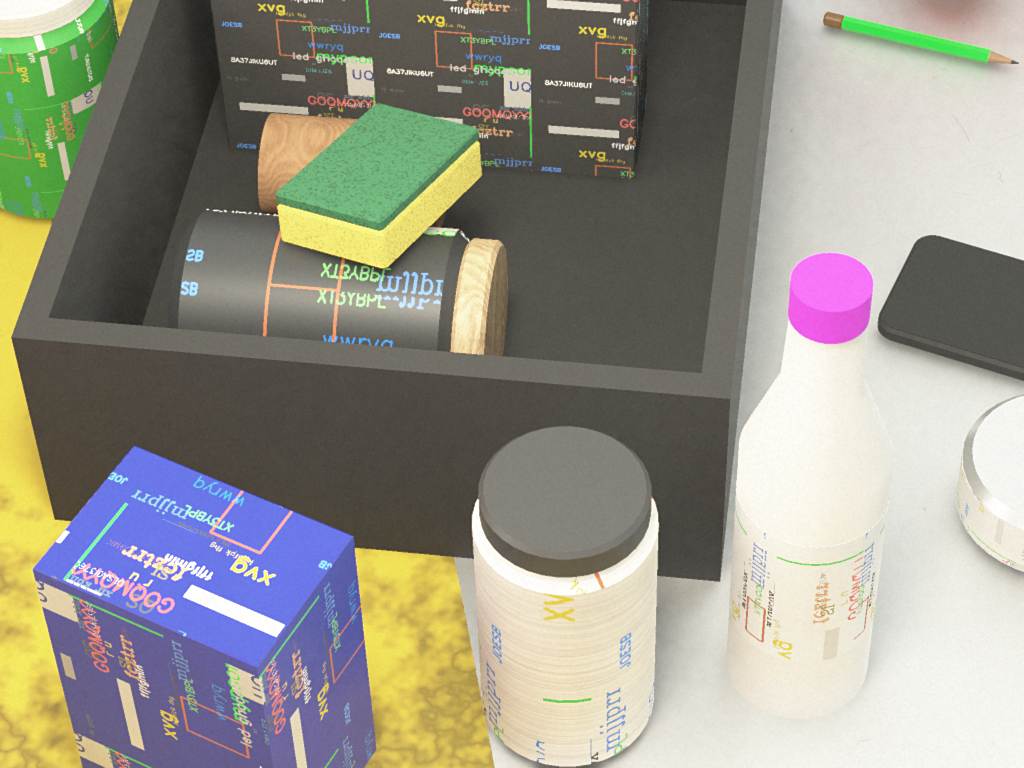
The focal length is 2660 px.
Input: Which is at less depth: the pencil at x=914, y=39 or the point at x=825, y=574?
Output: the point at x=825, y=574
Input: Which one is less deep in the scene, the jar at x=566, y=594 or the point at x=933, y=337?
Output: the jar at x=566, y=594
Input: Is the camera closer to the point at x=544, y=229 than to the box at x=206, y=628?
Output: no
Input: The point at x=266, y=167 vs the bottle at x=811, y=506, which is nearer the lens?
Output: the bottle at x=811, y=506
